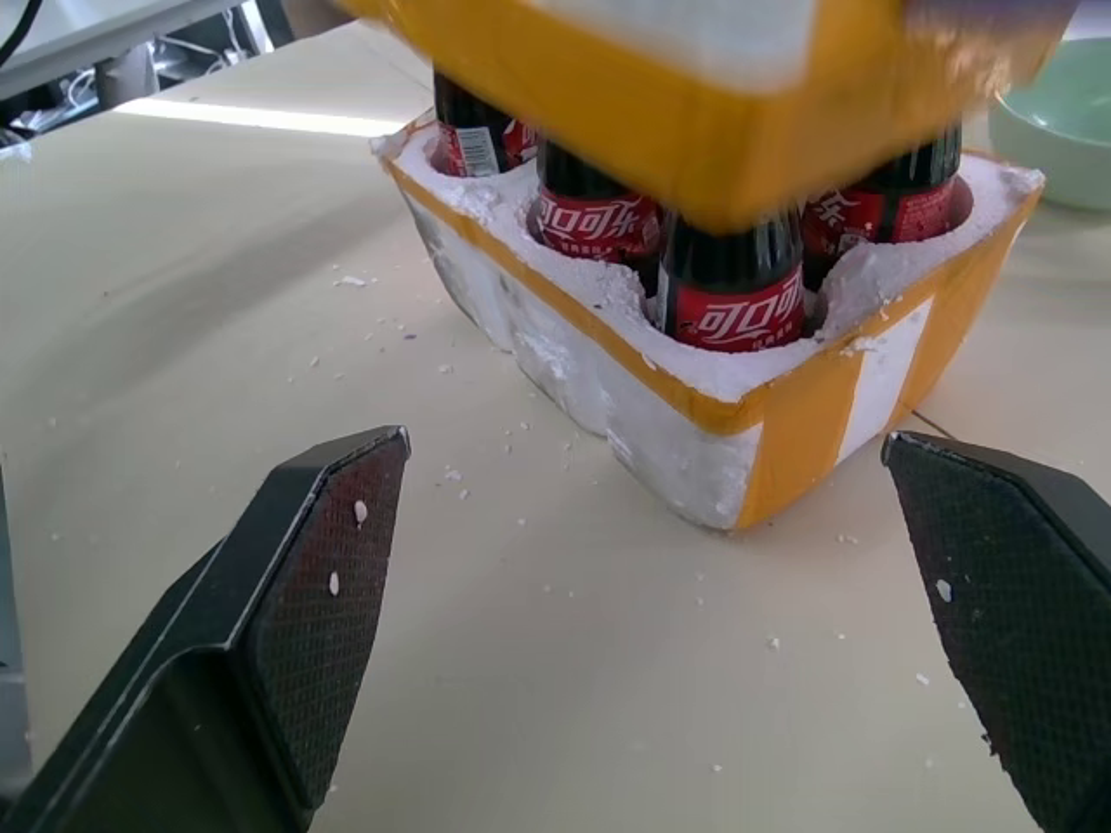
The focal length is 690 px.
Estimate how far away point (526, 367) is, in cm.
34.4
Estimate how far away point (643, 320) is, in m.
0.241
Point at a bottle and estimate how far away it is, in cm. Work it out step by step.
Position in the image: (900, 203)
Endpoints: (868, 177), (901, 241)
Apparent size = sqrt((901 - 868)^2 + (241 - 177)^2) = 72 px
Real size ≈ 2.7 cm
Depth = focal length * real size / apparent size = 690 * 2.7 / 72 = 25.9 cm
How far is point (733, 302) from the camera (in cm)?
22.0
